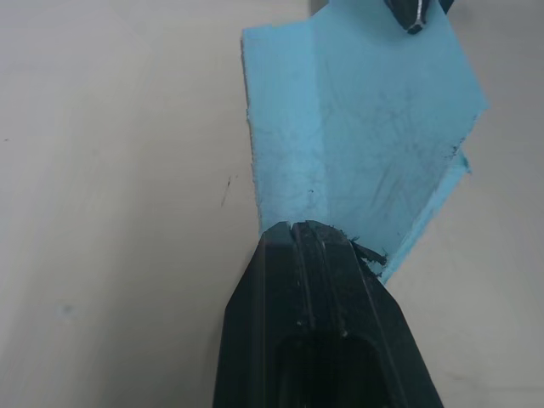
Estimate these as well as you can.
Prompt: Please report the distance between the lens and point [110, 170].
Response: 109 mm

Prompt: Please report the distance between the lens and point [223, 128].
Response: 116 mm

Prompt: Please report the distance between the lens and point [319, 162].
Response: 104 mm

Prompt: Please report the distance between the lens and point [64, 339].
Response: 86 mm

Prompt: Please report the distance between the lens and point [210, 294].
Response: 92 mm

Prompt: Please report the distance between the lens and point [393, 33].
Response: 118 mm

